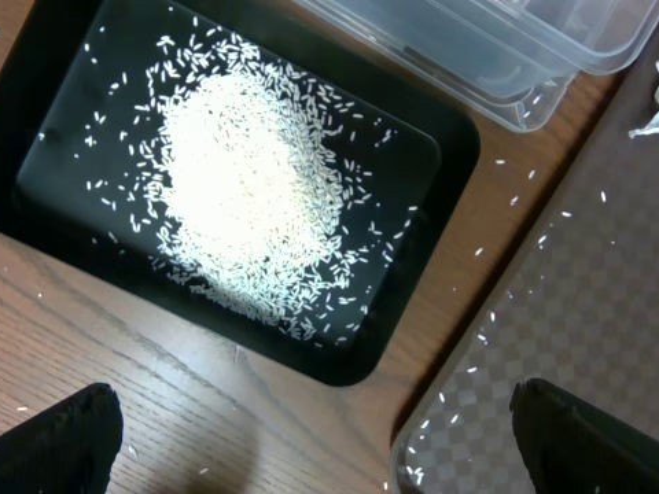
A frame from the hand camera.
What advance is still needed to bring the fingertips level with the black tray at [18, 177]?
Approx. 0.207 m.
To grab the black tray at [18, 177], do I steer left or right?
Left.
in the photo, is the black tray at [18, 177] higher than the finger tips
Yes.
